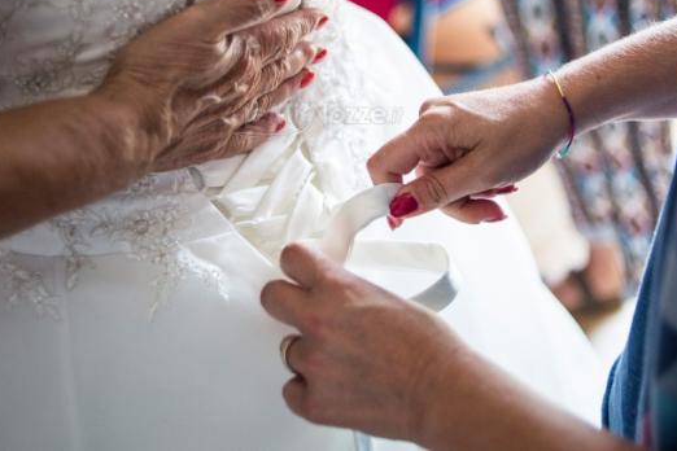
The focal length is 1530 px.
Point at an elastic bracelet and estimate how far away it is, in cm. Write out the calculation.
Position in the image: (568, 114)
Edges: (551, 70), (570, 150)
Apparent size = √((570 − 551)² + (150 − 70)²) = 82 px
Real size ≈ 6.0 cm
Depth = focal length × real size ÷ apparent size = 1530 × 6.0 ÷ 82 = 112.0 cm
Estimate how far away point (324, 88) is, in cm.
111.3
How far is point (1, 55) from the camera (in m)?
0.980
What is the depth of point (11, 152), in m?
0.871
